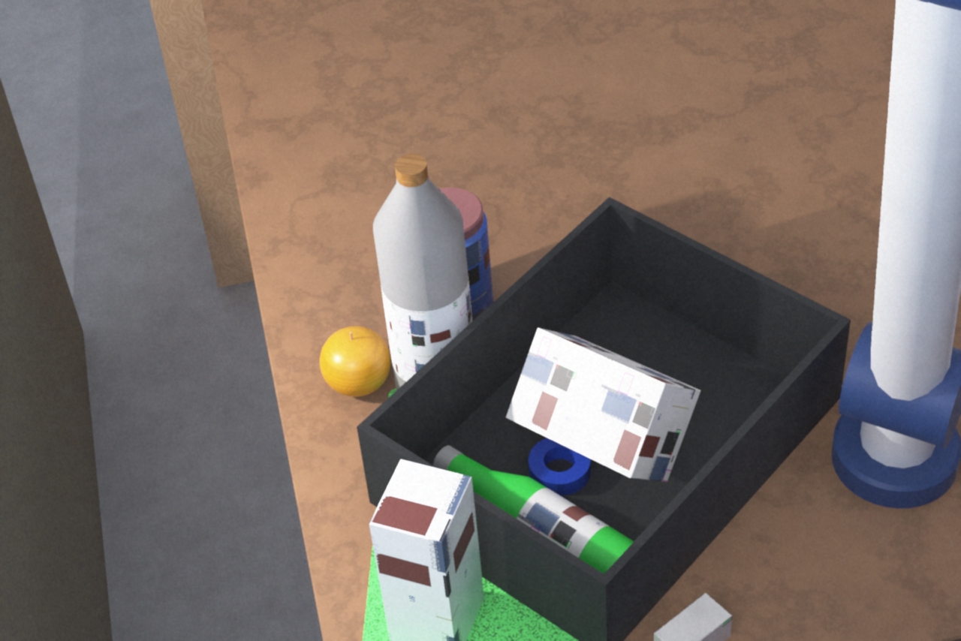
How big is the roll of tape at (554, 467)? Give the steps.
True span ≈ 6.4 cm
Opposite edges: (529, 455), (586, 482)
Apparent span = √((586 - 529)² + (482 - 455)²) = 63 px
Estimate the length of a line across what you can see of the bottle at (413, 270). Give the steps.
True span ≈ 8.5 cm
Opposite edges: (380, 275), (466, 262)
Apparent span = √((466 - 380)² + (275 - 262)²) = 87 px
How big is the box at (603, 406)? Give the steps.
True span ≈ 17.5 cm
Opposite edges: (522, 371), (681, 441)
Apparent span = √((681 - 522)² + (441 - 371)²) = 174 px
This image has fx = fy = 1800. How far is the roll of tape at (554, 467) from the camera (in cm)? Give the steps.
Depth = focal length × true span / apparent span = 1800 × 6.4 / 63 = 182.9 cm
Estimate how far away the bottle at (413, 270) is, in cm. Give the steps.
Depth = focal length × true span / apparent span = 1800 × 8.5 / 87 = 175.9 cm
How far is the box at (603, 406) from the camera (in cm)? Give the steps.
Depth = focal length × true span / apparent span = 1800 × 17.5 / 174 = 181.0 cm
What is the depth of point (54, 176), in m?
3.394
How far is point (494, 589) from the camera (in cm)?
173.5
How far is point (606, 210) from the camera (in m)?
1.916
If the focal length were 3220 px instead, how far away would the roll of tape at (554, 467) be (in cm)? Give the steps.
Depth = focal length × true span / apparent span = 3220 × 6.4 / 63 = 327.1 cm
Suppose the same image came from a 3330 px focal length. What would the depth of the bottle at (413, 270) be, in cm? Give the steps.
Depth = focal length × true span / apparent span = 3330 × 8.5 / 87 = 325.3 cm
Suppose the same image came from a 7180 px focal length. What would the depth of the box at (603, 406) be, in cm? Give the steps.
Depth = focal length × true span / apparent span = 7180 × 17.5 / 174 = 722.1 cm
